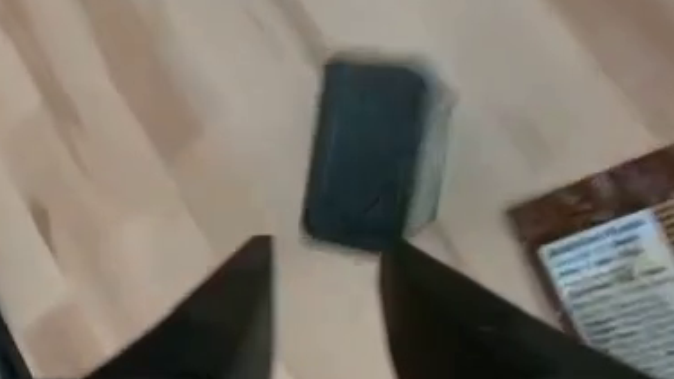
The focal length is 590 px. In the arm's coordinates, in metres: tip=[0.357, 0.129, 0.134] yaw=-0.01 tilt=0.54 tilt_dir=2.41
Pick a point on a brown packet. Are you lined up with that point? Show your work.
Brown packet: at (662, 250)
Going straight down, the gripper lands at: (402, 222)
Error right in the image: about 0.077 m
Error up in the image: about -0.016 m
Image right, in the arm's axes = (cos(yaw), sin(yaw)) = (cos(-0.01), sin(-0.01)) = (1.000, -0.010)
Image up, in the arm's axes = (-sin(yaw), cos(yaw)) = (0.010, 1.000)
Move = error right * image right + error up * image up = 0.077 * (1.000, -0.010) + (-0.016) * (0.010, 1.000) = (0.077, -0.017) m
New position = tip + move = (0.357, 0.129) + (0.077, -0.017) = (0.434, 0.112) m
Distance to move = sqrt(0.077^2 + (-0.017)^2) = 0.079 m
Lined up (within 0.02 m)? 0.079 >= 0.02, so no
